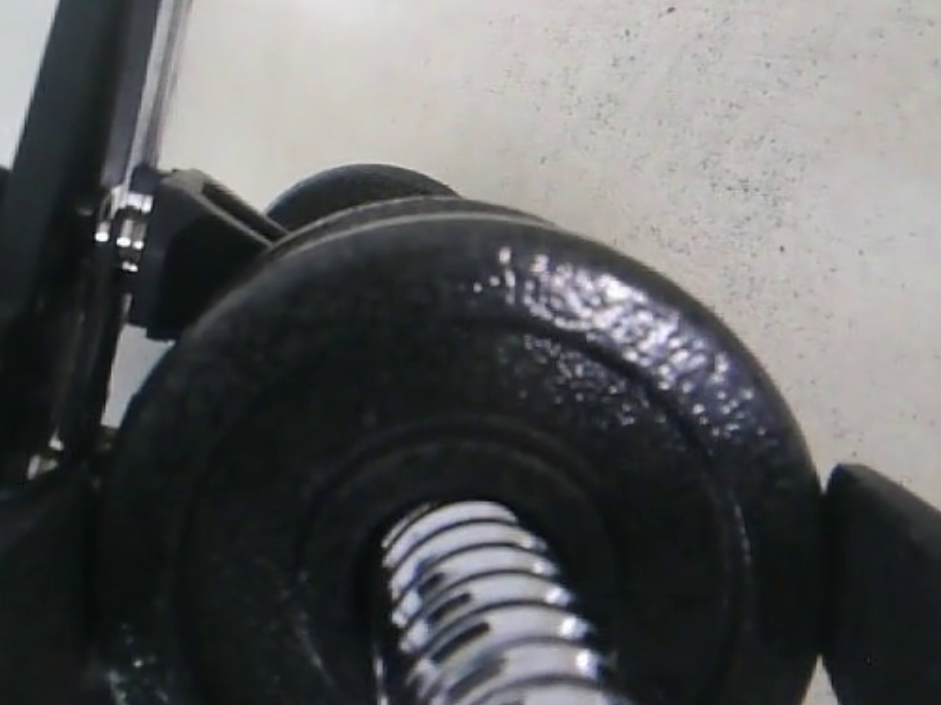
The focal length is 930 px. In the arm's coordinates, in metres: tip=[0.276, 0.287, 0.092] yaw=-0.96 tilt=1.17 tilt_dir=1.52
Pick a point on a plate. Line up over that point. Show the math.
Plate: at (449, 434)
Where the gripper would land: (461, 526)
Gap right in the picture ≈ 0.013 m
Gap up in the picture ≈ 0.010 m
Picture right, in the arm's axes = (cos(yaw), sin(yaw)) = (cos(-0.96), sin(-0.96)) = (0.574, -0.819)
Picture up, in the arm's axes = (-sin(yaw), cos(yaw)) = (0.819, 0.574)
Move = gap right × picture right + gap up × picture up = 0.013 × (0.574, -0.819) + 0.010 × (0.819, 0.574) = (0.016, -0.005) m
New position = tip + move = (0.276, 0.287) + (0.016, -0.005) = (0.292, 0.282) m
Distance to move = √(0.016² + (-0.005)²) = 0.017 m
Lined up before moving (within 0.02 m)? 0.017 < 0.02, so yes
